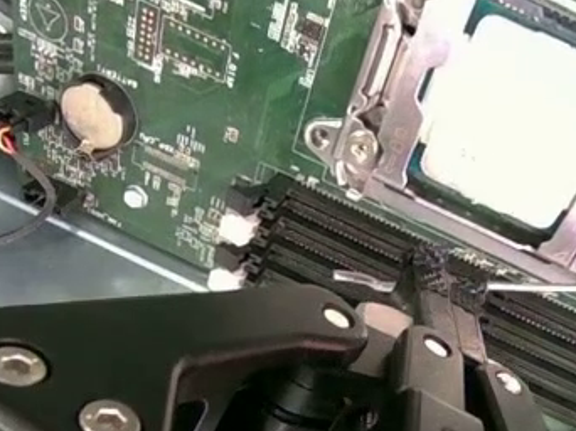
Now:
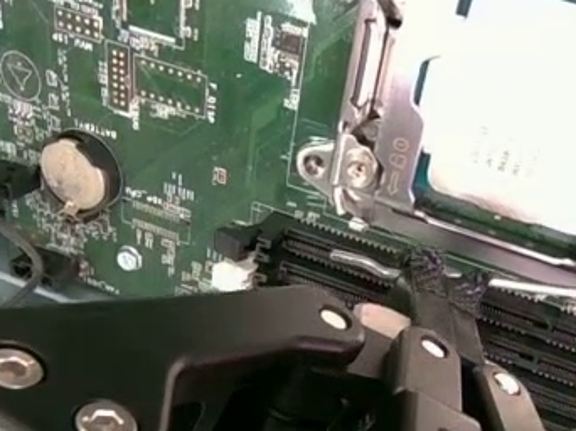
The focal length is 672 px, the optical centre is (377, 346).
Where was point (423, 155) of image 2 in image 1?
[419, 145]
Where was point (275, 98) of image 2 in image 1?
[291, 75]
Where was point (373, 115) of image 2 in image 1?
[379, 104]
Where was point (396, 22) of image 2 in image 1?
[410, 30]
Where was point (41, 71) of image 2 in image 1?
[69, 16]
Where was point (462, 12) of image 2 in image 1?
[468, 32]
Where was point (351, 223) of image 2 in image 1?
[347, 192]
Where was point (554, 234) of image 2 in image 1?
[520, 224]
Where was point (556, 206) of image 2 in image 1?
[525, 200]
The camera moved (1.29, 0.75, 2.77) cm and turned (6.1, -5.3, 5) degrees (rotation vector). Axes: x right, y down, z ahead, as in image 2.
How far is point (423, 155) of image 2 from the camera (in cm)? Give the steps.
Match in image 1: (419, 145)
Lens distortion: small
Without the rotation = (419, 145) rotated by (-6.1, 5.3, -5) degrees = (466, 214)
Shift in y = 214 − 155 = 59 px
Pixels from centre = 214 − 346 = -132 px
Depth = (focal length × move down − pixels from centre × move ahead) ÷ shift = (672 × 0.75 − (-132) × 2.77) ÷ 59 = (504 − (-365.64)) ÷ 59 = 869.64 ÷ 59 = 14.7 cm
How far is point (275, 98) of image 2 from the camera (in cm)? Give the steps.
Match in image 1: (291, 75)
Lens distortion: small
Without the rotation = (291, 75) rotated by (-6.1, 5.3, -5) degrees = (336, 162)
Shift in y = 162 − 98 = 64 px
Pixels from centre = 162 − 346 = -184 px
Depth = (focal length × move down − pixels from centre × move ahead) ÷ shift = (672 × 0.75 − (-184) × 2.77) ÷ 64 = (504 − (-509.68)) ÷ 64 = 1013.68 ÷ 64 = 15.8 cm
